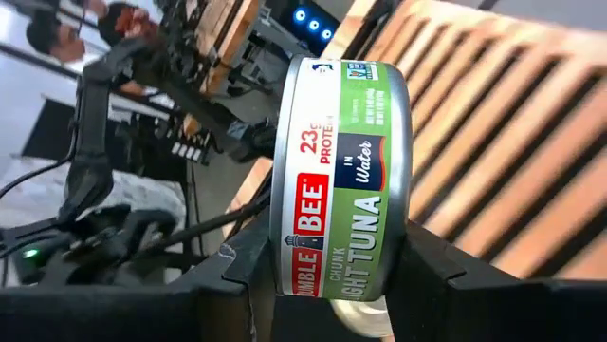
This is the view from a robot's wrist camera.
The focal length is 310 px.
- Say how far the spot at <193, 73> is from the green-labelled tuna tin @ <342, 190>.
- 162.5cm
- Need depth of the green-labelled tuna tin @ <342, 190> from the camera.
- 8.0cm
- Depth estimate for the spot at <193, 73>, please.
- 153.1cm
